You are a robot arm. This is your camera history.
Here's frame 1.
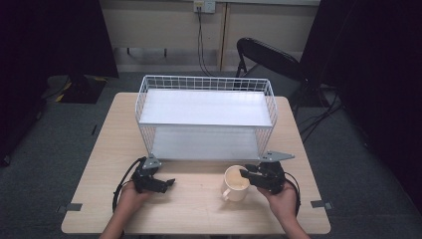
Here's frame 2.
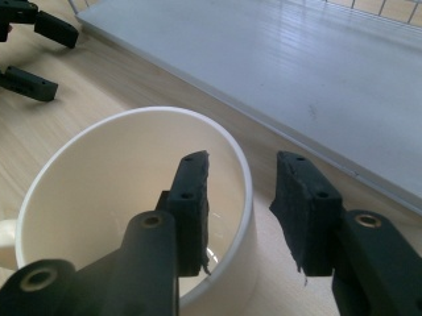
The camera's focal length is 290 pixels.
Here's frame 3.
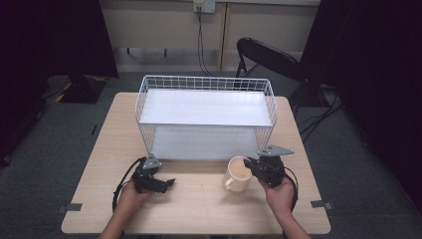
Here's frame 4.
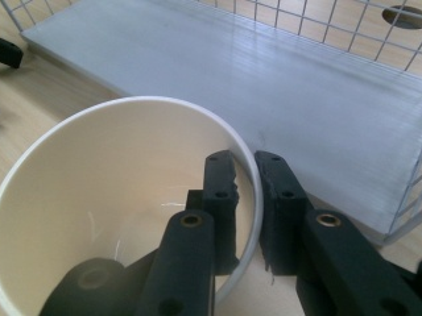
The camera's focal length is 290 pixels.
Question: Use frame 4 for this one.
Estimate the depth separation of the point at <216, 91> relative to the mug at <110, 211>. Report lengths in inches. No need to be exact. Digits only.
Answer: 3

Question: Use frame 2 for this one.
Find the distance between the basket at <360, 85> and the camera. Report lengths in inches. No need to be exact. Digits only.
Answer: 8

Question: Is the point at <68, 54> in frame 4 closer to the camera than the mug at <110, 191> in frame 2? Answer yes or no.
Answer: No

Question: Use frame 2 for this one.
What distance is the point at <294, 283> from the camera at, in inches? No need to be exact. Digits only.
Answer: 6

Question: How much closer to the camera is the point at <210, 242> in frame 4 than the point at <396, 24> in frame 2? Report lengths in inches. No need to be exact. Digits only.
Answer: 7

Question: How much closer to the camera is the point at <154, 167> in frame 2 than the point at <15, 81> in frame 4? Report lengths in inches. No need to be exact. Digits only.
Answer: 6

